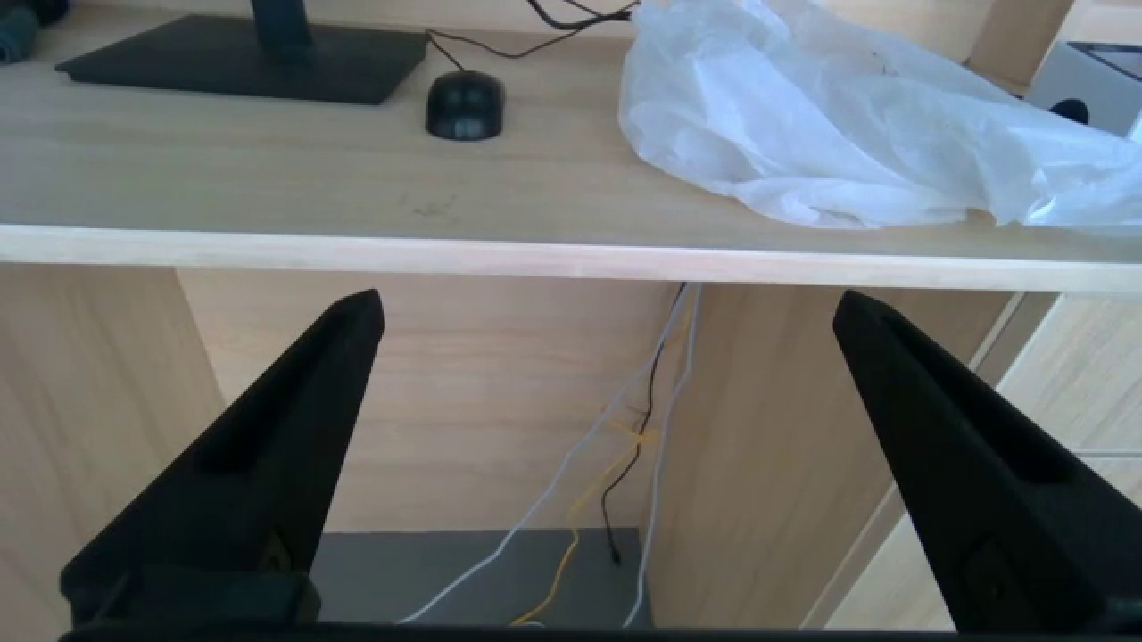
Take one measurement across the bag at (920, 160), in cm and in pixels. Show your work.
True size: about 25.9 cm
Opposite edges: (633, 47), (1089, 227)
Apparent size = sqrt((1089 - 633)^2 + (227 - 47)^2) = 490 px
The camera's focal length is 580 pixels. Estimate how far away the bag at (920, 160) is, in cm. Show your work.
Depth = focal length * true size / apparent size = 580 * 25.9 / 490 = 30.7 cm
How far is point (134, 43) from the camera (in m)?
0.46
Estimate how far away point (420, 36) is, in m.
0.56
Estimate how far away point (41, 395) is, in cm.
57.8
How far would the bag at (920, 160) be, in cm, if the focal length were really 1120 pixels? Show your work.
Depth = focal length * true size / apparent size = 1120 * 25.9 / 490 = 59.2 cm
